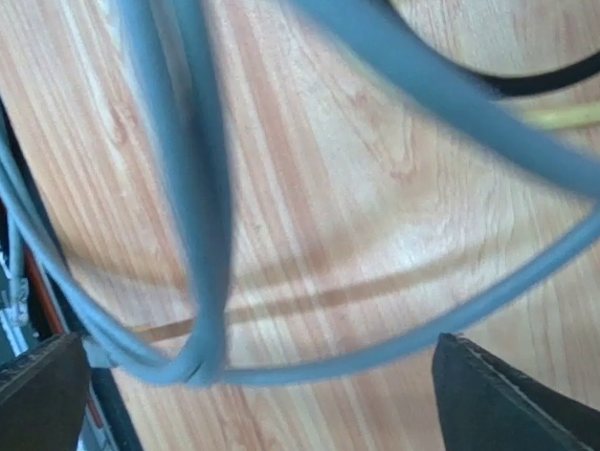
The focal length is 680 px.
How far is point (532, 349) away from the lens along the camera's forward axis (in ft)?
0.737

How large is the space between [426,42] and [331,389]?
0.131 meters

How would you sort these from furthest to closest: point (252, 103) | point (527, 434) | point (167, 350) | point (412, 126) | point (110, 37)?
point (167, 350), point (110, 37), point (252, 103), point (412, 126), point (527, 434)

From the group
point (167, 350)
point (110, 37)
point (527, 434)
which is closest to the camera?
point (527, 434)

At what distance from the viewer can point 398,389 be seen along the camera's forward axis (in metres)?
0.249

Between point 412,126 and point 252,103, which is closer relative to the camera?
point 412,126

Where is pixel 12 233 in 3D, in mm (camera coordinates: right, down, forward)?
(-139, 4, 317)

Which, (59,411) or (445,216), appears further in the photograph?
(445,216)

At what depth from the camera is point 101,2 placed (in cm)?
26.7

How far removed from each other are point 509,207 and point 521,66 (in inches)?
1.67

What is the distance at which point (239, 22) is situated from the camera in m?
0.243

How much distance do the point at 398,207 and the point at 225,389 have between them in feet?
0.368

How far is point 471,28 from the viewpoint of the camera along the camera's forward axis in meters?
0.212

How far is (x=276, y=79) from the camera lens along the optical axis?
24.3cm

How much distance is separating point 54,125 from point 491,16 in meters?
0.185

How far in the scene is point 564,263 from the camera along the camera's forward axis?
21.4 centimetres

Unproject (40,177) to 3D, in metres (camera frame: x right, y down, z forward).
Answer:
(-0.119, -0.021, 0.303)

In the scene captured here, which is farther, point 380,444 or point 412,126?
point 380,444

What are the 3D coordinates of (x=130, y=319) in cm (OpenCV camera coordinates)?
(-7.7, 4.2, 29.8)

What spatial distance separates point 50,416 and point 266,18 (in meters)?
0.163

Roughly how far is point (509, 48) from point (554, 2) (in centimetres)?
1.7

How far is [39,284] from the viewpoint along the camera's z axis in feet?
1.048

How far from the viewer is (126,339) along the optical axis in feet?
0.981
